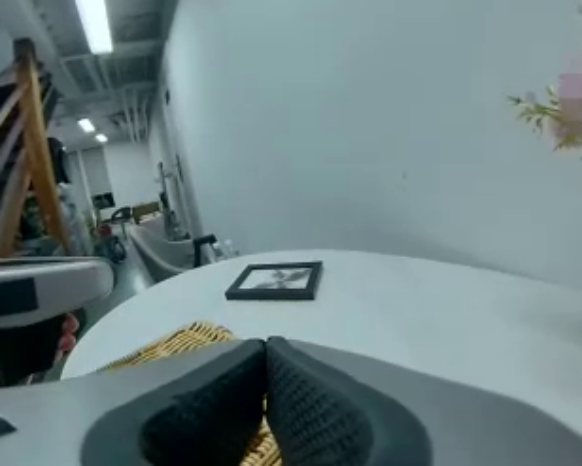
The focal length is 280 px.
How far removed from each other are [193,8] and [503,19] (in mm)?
1717

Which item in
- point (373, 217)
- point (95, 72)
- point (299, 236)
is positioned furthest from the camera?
point (95, 72)

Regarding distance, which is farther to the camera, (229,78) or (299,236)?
(229,78)

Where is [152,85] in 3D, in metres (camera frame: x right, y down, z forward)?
(-2.037, -2.152, 3.580)

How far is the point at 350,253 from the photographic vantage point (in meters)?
0.585

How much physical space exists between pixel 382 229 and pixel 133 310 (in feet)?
1.756

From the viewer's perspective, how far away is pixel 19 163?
1.626 meters

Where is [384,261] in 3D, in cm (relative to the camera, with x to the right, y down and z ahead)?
(17.3, 5.4, 52.8)

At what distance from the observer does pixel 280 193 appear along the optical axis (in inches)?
39.92

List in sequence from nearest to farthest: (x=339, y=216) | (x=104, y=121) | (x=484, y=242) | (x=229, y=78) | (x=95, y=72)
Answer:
(x=484, y=242), (x=339, y=216), (x=229, y=78), (x=95, y=72), (x=104, y=121)

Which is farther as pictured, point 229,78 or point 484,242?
point 229,78

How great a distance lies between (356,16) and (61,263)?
63.6 centimetres

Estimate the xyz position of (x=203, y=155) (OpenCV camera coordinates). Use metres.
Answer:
(-0.617, -0.541, 1.903)

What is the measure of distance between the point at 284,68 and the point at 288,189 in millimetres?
391

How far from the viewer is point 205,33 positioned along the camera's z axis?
1.273 metres

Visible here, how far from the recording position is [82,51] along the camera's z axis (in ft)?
7.901

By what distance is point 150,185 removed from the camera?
157.67 inches

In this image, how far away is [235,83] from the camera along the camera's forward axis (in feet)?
3.623

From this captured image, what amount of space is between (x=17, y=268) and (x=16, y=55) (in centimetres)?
292.0

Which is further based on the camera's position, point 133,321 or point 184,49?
point 184,49

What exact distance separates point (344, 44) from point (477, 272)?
51.7 cm

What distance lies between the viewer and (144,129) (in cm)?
386.1

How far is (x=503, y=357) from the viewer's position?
0.861 feet
